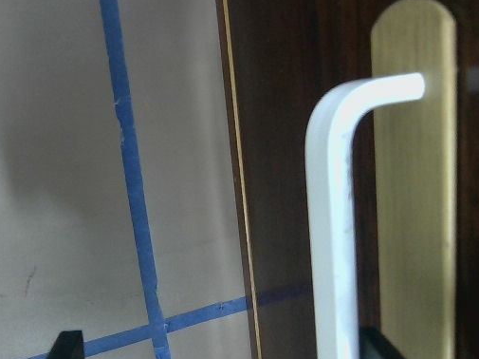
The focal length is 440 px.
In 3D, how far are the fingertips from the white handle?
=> 9.0 cm
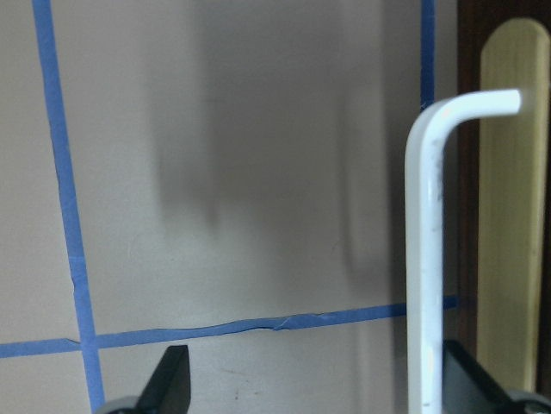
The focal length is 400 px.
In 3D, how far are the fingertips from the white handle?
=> 9.6 cm
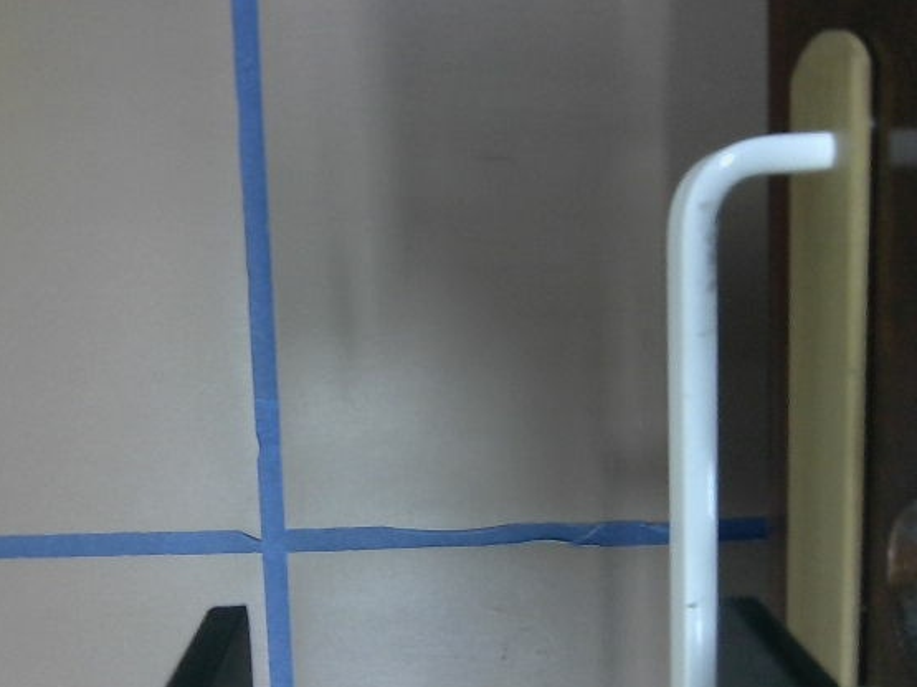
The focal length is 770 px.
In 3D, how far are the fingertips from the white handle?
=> 11.7 cm
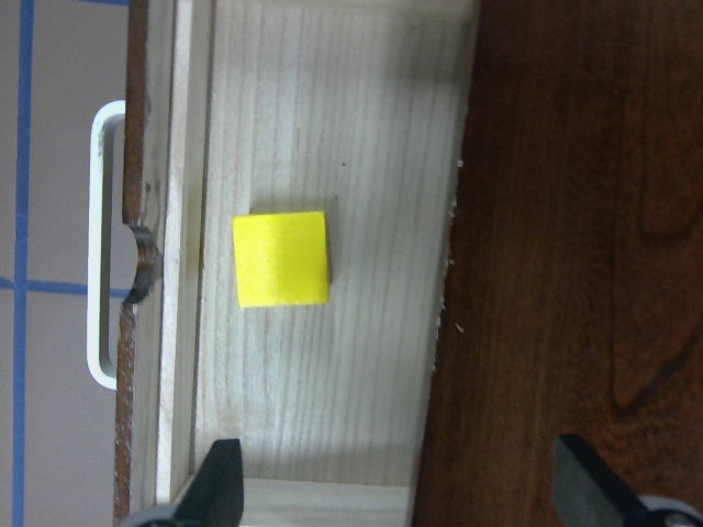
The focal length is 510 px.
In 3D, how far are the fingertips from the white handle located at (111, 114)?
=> 23.2 cm
